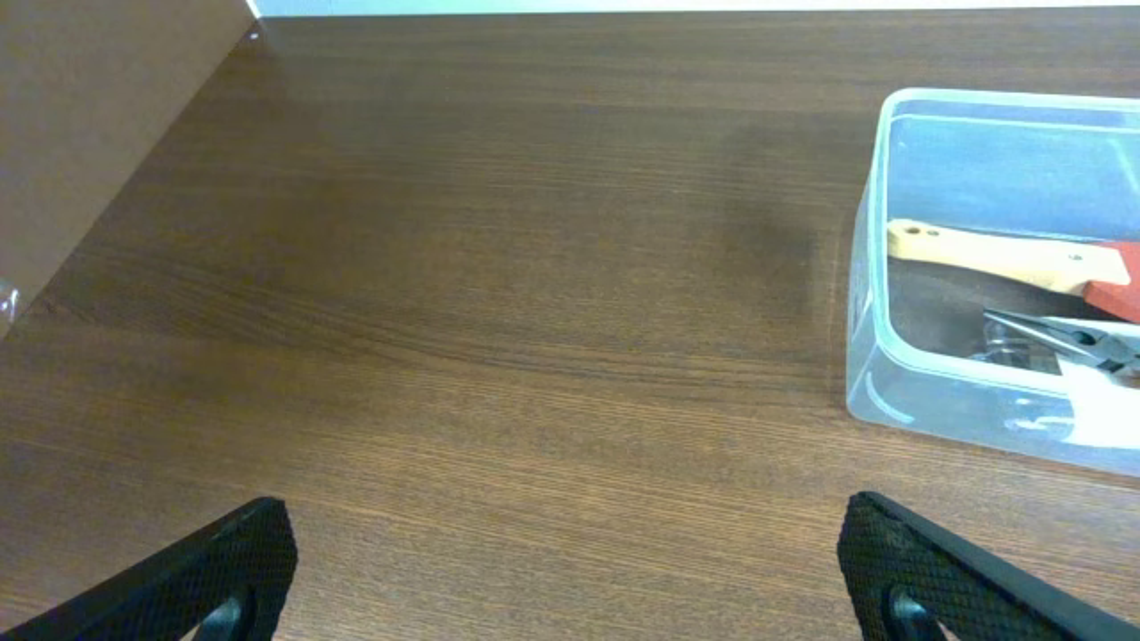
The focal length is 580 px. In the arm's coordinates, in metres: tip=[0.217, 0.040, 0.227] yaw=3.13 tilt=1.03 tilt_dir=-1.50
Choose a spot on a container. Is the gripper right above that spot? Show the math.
Container: pixel (1000, 162)
Going straight down, the gripper lands at: (627, 635)
Offset right in the picture ~ 0.247 m
Offset up in the picture ~ 0.256 m
Picture right, in the arm's axes = (cos(yaw), sin(yaw)) = (cos(3.13), sin(3.13)) = (-1.000, 0.012)
Picture up, in the arm's axes = (-sin(yaw), cos(yaw)) = (-0.012, -1.000)
Move = offset right * picture right + offset up * picture up = 0.247 * (-1.000, 0.012) + 0.256 * (-0.012, -1.000) = (-0.250, -0.253) m
New position = tip + move = (0.217, 0.040) + (-0.250, -0.253) = (-0.033, -0.213) m
Distance to move = sqrt((-0.250)**2 + (-0.253)**2) = 0.356 m
Lined up (within 0.02 m)? 0.356 >= 0.02, so no
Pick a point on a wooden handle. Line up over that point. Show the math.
Wooden handle: pixel (1055, 266)
Going straight down, the gripper lands at: (627, 635)
Offset right in the picture ~ 0.267 m
Offset up in the picture ~ 0.192 m
Picture right, in the arm's axes = (cos(yaw), sin(yaw)) = (cos(3.13), sin(3.13)) = (-1.000, 0.012)
Picture up, in the arm's axes = (-sin(yaw), cos(yaw)) = (-0.012, -1.000)
Move = offset right * picture right + offset up * picture up = 0.267 * (-1.000, 0.012) + 0.192 * (-0.012, -1.000) = (-0.269, -0.189) m
New position = tip + move = (0.217, 0.040) + (-0.269, -0.189) = (-0.052, -0.149) m
Distance to move = sqrt((-0.269)**2 + (-0.189)**2) = 0.329 m
Lined up already (within 0.02 m)? 0.329 >= 0.02, so no
